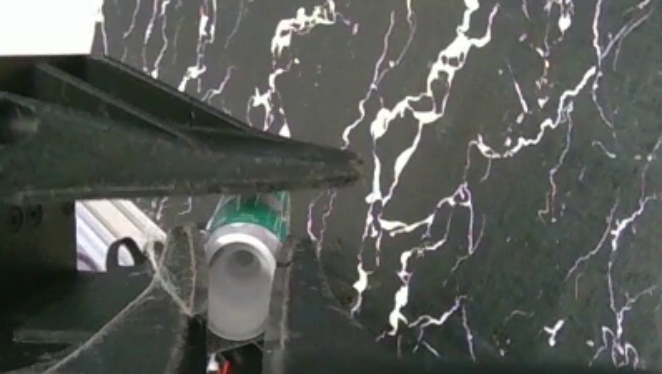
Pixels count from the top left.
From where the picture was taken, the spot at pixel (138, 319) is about ninety-six millimetres away.
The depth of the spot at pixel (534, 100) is three hundred ninety millimetres.
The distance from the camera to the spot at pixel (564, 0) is three hundred seventy-three millimetres.
